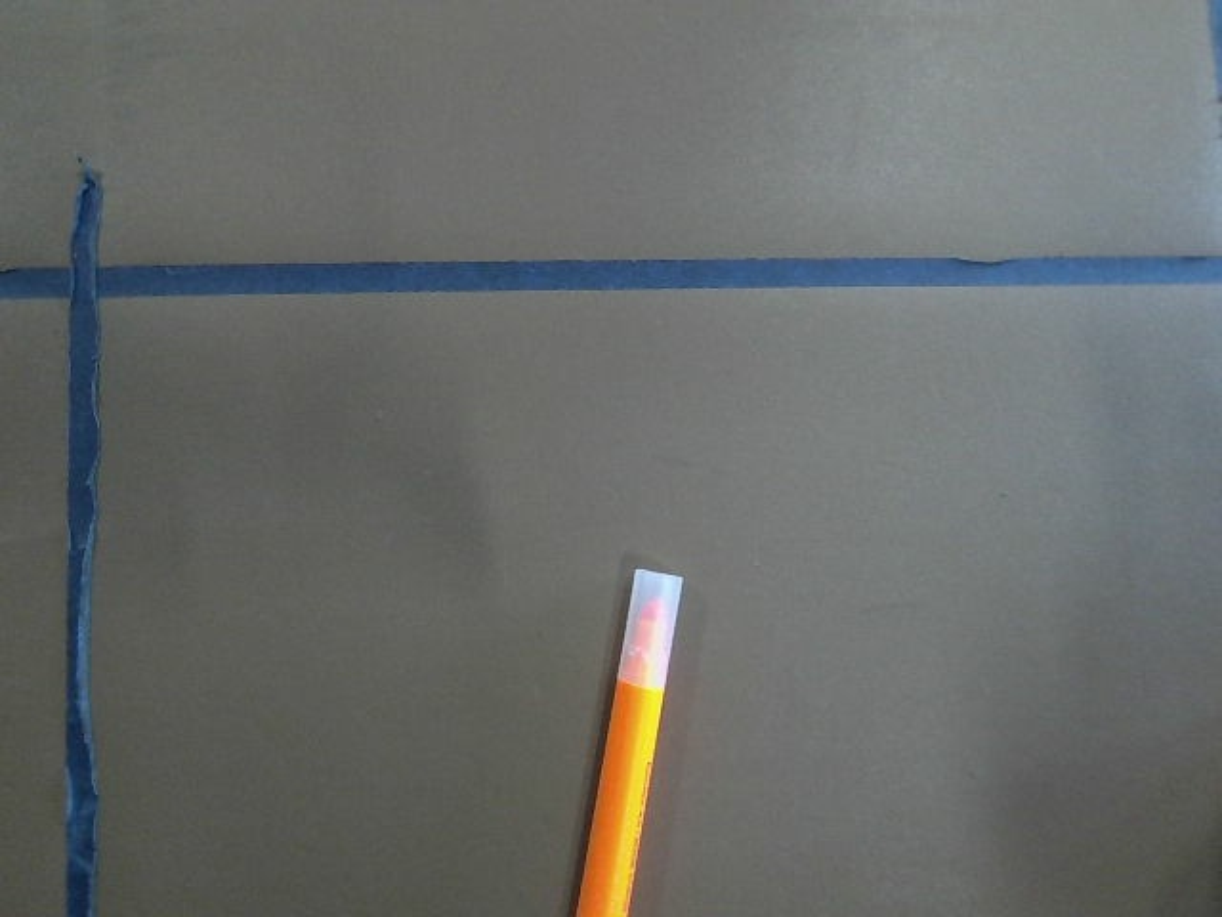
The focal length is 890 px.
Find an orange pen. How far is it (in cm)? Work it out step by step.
Location: (625, 774)
Edges: (605, 742), (654, 750)
Size in the image = √((654 − 605)² + (750 − 742)²) = 50 px
Actual size ≈ 1.6 cm
Distance from the camera = focal length × actual size / size in the image = 890 × 1.6 / 50 = 28.5 cm
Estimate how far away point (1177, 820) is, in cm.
30.1
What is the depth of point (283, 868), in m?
0.276
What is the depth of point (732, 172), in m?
0.305
